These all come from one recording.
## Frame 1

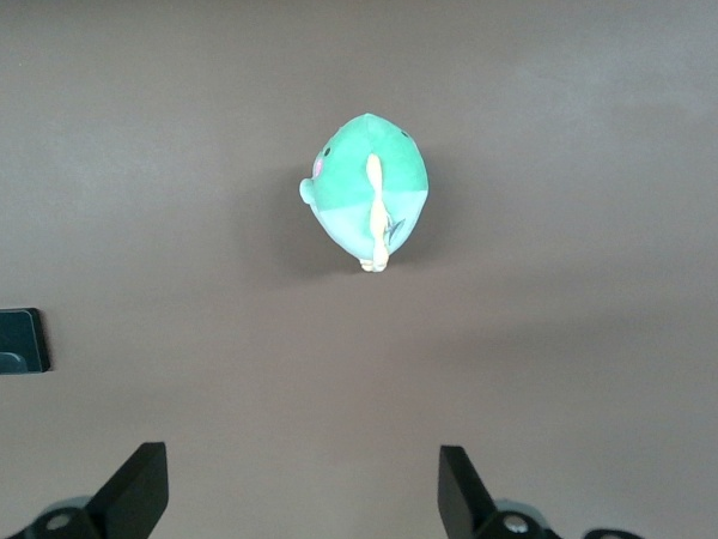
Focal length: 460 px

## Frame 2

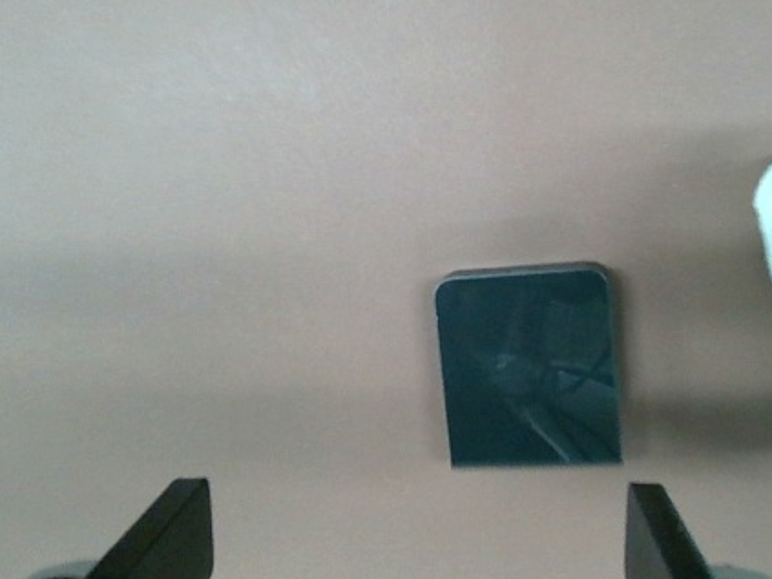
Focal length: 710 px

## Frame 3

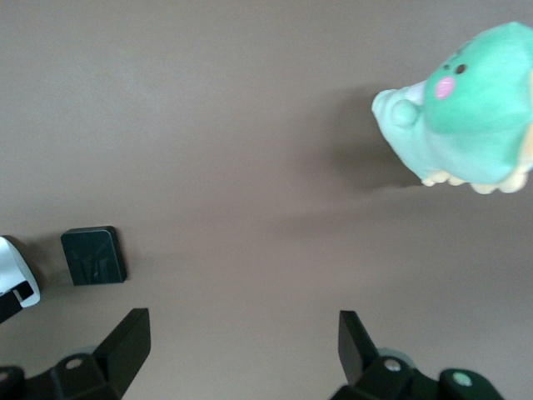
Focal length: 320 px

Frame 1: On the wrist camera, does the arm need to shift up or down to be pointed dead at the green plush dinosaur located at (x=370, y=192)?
Up
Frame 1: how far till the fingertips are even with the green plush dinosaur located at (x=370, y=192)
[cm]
Roughly 23.4 cm
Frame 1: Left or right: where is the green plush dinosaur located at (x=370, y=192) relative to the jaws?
Right
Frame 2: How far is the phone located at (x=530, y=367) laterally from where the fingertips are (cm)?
3.6 cm to the right
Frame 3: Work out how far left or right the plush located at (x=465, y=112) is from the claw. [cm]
16.8 cm to the right
